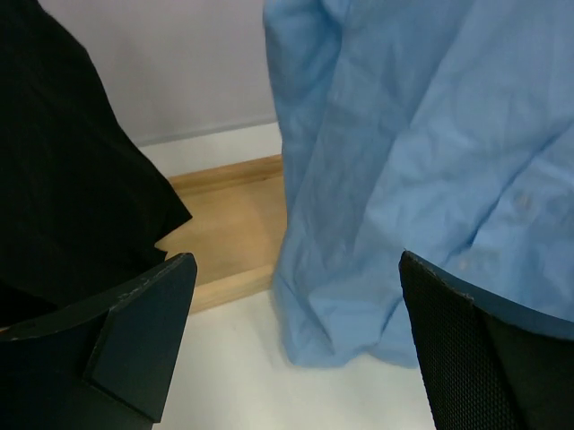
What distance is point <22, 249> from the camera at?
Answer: 8.6 inches
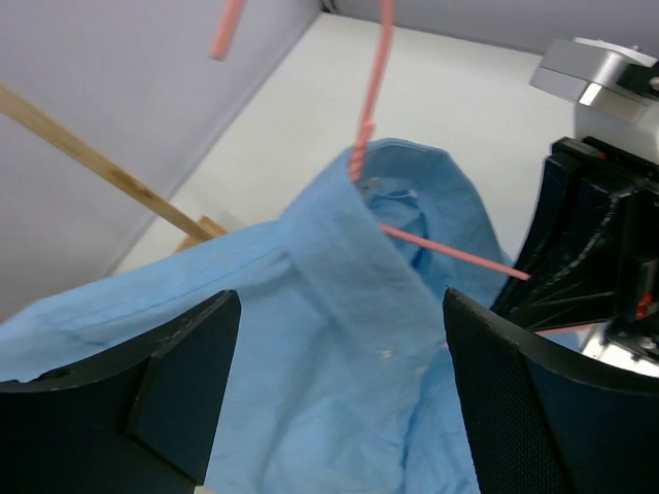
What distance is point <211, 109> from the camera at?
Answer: 31.5 inches
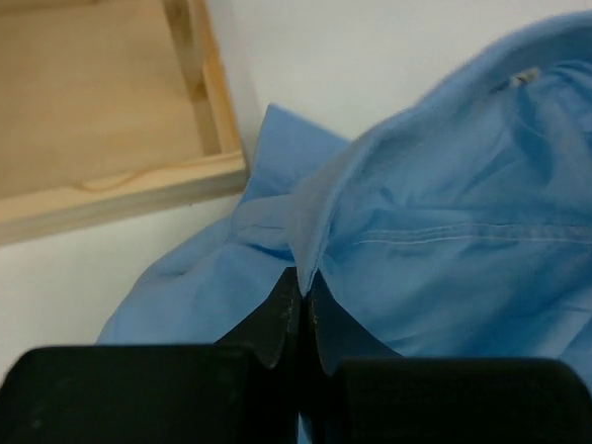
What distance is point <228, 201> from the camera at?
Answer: 13.6 inches
